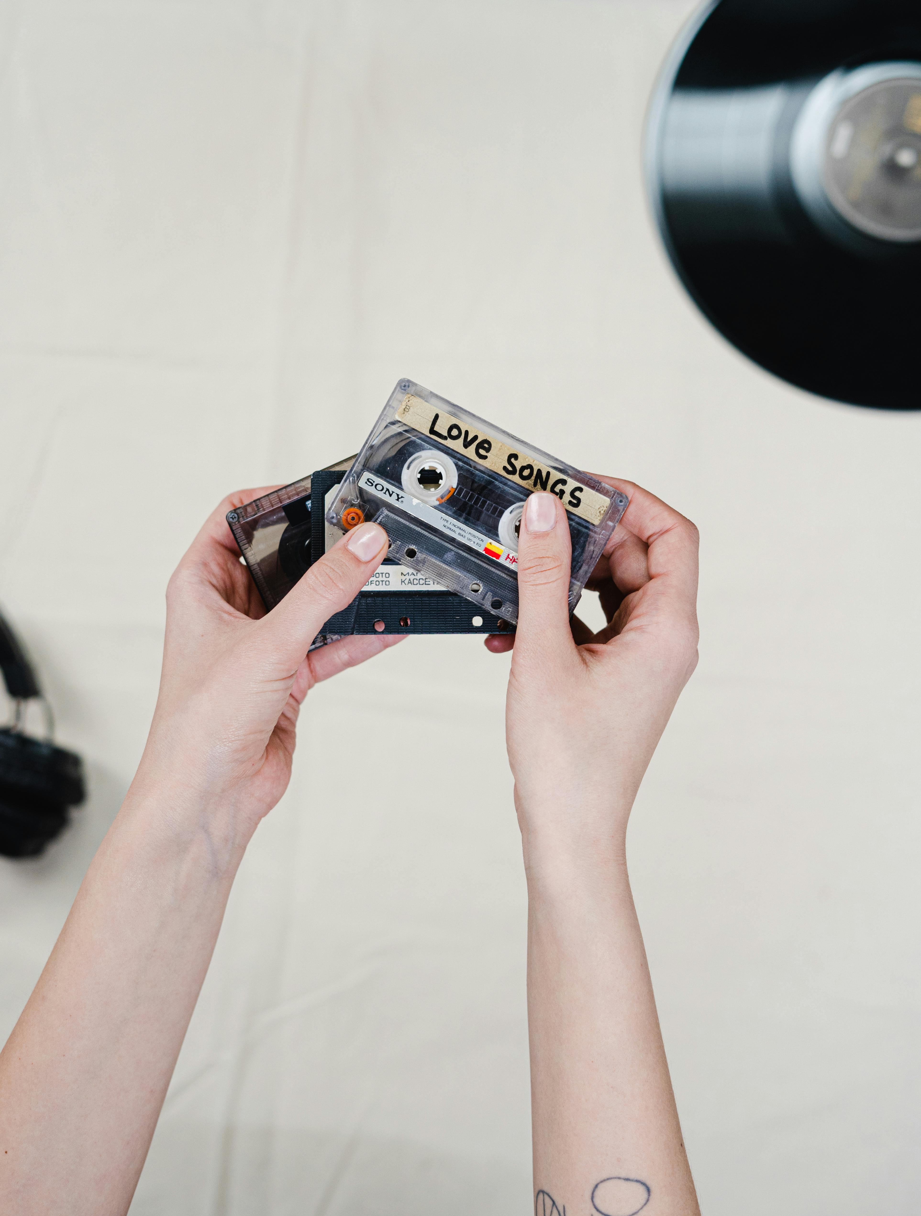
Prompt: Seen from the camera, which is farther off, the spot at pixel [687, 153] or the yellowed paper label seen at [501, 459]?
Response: the yellowed paper label seen at [501, 459]

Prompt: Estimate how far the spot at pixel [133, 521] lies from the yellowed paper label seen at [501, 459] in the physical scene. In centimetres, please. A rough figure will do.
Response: 24 centimetres

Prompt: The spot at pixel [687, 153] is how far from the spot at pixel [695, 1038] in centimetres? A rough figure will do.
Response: 39 centimetres

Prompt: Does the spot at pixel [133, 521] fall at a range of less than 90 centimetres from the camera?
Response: yes

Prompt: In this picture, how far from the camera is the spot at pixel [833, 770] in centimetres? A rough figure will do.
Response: 55 centimetres

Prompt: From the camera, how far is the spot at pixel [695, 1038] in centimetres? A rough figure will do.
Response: 52 centimetres

